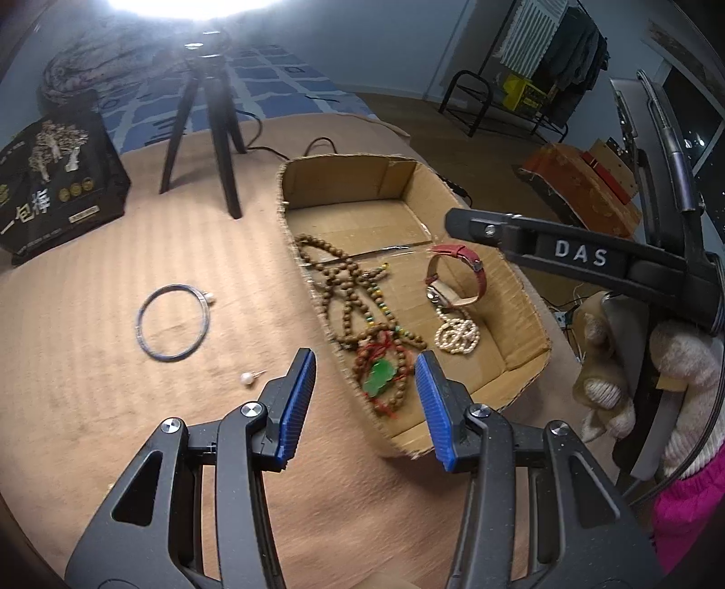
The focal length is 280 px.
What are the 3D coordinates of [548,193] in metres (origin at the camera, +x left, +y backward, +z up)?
(-1.025, -1.243, 0.511)

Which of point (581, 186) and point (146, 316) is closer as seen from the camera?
point (146, 316)

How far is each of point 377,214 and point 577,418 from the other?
0.352 meters

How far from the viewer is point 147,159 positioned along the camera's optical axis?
11.30 inches

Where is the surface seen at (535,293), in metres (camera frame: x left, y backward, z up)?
(-0.237, -0.333, -0.010)

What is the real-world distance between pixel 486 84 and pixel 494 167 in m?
0.565

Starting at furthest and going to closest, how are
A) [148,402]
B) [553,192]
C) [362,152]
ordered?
1. [553,192]
2. [362,152]
3. [148,402]

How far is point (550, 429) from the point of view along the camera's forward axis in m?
0.062

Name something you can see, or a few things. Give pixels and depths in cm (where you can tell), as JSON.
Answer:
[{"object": "pearl strand", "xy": [456, 335]}, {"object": "cardboard box", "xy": [521, 290], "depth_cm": 22.4}, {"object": "pearl earring", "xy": [247, 378], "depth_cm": 18.4}, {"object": "blue bangle", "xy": [172, 322]}, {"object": "black tripod", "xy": [218, 136], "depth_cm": 22.0}, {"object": "black bag", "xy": [55, 181]}]

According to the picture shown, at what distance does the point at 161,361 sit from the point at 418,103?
201.0 cm

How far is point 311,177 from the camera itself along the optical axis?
265 mm

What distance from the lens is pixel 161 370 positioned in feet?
0.556

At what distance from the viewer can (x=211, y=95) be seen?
191 millimetres

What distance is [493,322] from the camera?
0.833 ft

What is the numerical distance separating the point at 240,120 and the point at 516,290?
0.505 metres

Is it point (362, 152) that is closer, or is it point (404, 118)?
point (362, 152)

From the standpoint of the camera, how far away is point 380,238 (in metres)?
0.289

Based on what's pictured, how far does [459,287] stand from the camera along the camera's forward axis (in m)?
0.283
